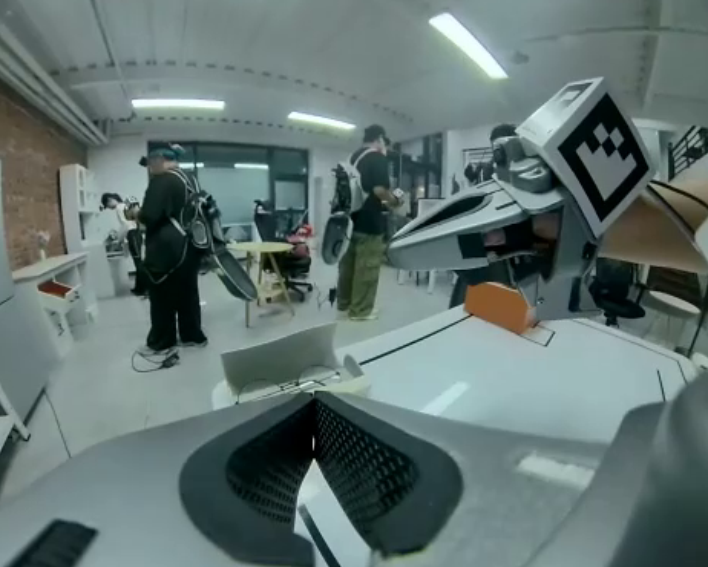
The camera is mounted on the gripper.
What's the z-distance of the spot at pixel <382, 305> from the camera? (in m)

2.71

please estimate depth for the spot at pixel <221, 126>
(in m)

3.45

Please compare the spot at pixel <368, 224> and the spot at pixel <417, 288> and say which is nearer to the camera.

spot at pixel <368, 224>

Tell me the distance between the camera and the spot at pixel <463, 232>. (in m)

0.13

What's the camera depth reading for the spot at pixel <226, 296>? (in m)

2.58

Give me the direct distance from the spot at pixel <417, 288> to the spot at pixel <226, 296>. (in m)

2.63

